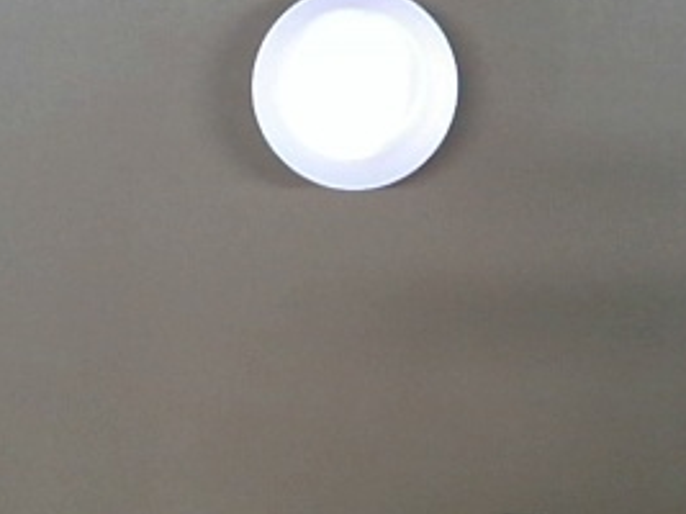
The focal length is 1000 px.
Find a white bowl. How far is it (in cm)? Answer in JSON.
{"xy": [355, 65], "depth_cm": 61.6}
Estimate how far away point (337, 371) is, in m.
0.652
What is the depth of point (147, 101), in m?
0.627
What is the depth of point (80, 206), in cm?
63.8
